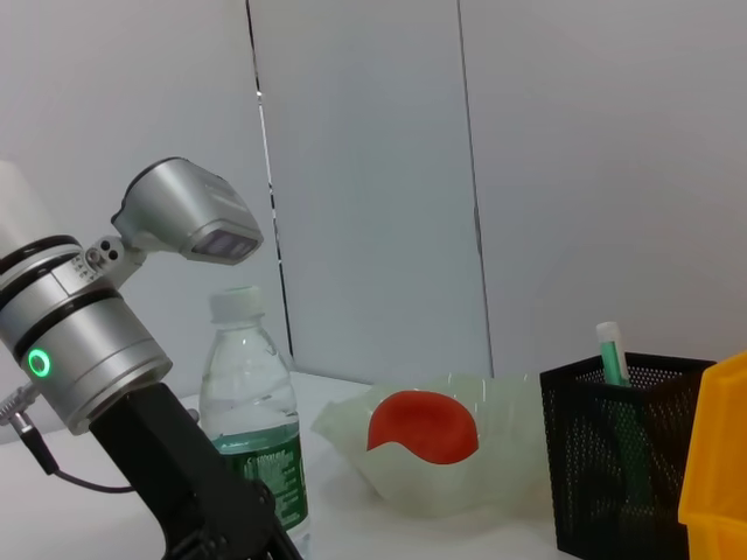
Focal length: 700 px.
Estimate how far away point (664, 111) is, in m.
0.560
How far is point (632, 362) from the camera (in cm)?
45.1
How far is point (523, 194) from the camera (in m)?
0.677
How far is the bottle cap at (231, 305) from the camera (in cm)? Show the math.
Actual size ≈ 3.0 cm
Endpoints: (212, 309), (261, 301)
Size in the image = √((261 − 212)² + (309 − 301)²) = 50 px
Depth = focal length × actual size ÷ size in the image = 700 × 3.0 ÷ 50 = 42.0 cm
